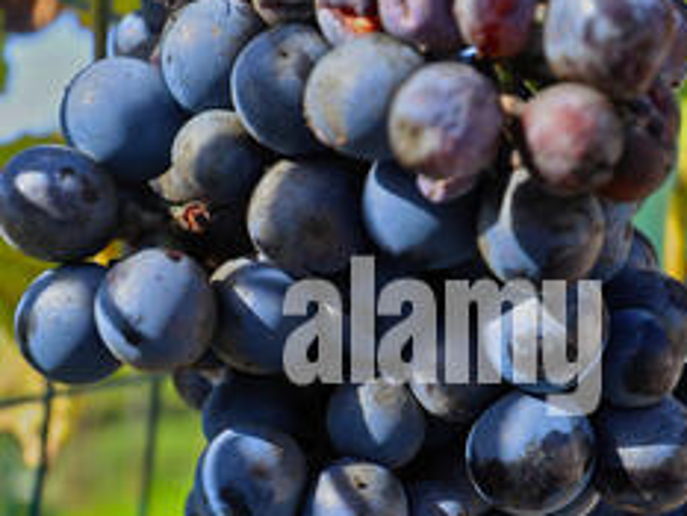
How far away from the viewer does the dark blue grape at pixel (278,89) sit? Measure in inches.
9.4 inches
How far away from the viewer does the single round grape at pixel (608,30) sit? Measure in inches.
8.5 inches
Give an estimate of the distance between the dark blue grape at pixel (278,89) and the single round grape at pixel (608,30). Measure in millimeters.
47 millimeters
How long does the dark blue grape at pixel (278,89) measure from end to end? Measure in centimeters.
1.6 centimeters
